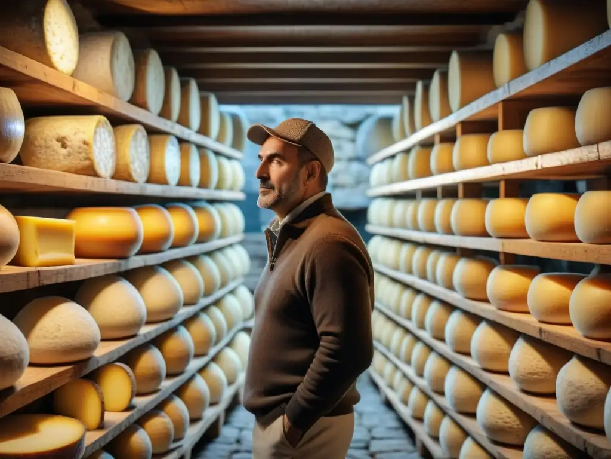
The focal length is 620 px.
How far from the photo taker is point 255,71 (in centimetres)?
439

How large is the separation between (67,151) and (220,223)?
2.08m

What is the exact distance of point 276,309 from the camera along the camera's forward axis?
200cm

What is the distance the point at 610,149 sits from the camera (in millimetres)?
1844

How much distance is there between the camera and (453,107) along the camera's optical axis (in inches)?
136

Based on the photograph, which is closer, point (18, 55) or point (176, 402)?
point (18, 55)

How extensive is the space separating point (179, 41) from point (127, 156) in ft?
4.20

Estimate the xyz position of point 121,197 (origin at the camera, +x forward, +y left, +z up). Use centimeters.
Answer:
(341, 101, 18)

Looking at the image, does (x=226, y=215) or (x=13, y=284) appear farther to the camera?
(x=226, y=215)

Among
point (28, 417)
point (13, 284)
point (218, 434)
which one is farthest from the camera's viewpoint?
point (218, 434)

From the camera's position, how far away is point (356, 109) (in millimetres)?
6613

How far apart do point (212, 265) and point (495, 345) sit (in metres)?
2.07

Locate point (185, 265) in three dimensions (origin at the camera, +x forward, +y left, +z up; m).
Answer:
(3.76, 0.72, -0.22)

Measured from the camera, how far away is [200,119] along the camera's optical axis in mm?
4316

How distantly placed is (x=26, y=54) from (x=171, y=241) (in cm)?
138

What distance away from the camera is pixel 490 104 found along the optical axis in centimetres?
282

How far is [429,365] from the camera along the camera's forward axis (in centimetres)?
367

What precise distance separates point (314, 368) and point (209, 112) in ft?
9.15

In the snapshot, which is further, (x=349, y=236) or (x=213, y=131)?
(x=213, y=131)

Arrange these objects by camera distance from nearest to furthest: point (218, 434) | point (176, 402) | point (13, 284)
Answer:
point (13, 284), point (176, 402), point (218, 434)

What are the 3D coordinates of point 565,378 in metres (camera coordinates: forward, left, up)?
(2.15, -0.90, -0.52)

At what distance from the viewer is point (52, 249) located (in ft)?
7.06

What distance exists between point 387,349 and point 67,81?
11.6ft
